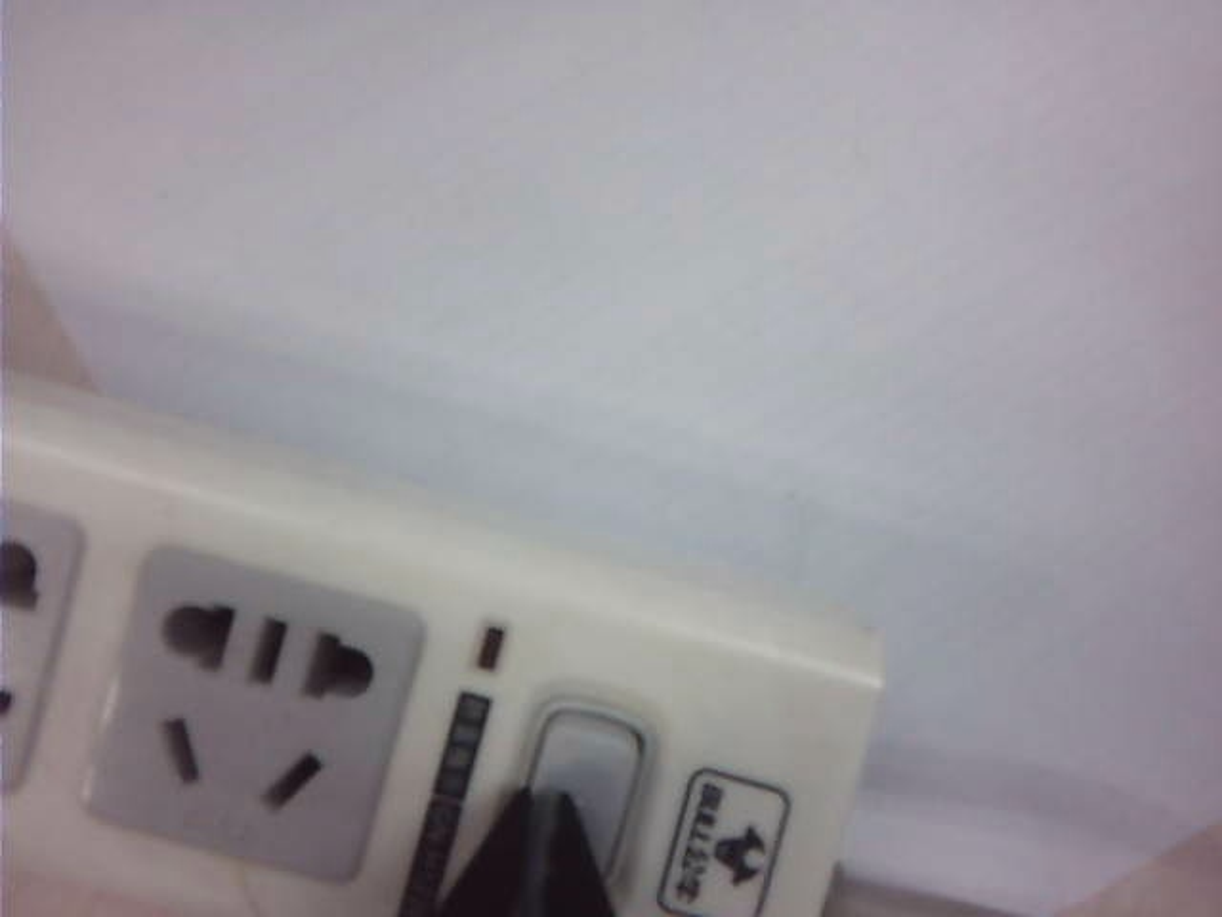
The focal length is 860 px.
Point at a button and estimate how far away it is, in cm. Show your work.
Location: (581, 768)
Endpoints: (532, 767), (632, 803)
Span in the image = sqrt((632 - 532)**2 + (803 - 767)**2) = 106 px
Actual span ~ 1.3 cm
Distance = focal length * actual span / span in the image = 860 * 1.3 / 106 = 10.5 cm
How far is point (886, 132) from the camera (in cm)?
13.8
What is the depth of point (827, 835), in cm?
10.5
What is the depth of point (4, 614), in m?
0.101
